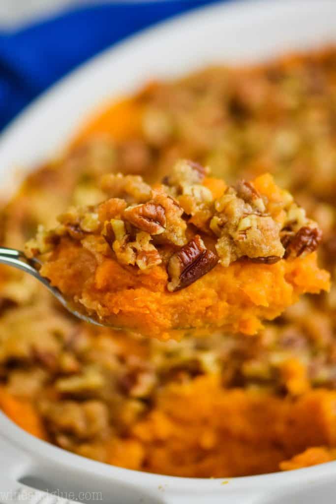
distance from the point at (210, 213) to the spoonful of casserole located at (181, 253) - 15 millimeters
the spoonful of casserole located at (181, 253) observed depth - 250 millimeters
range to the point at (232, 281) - 256 millimeters
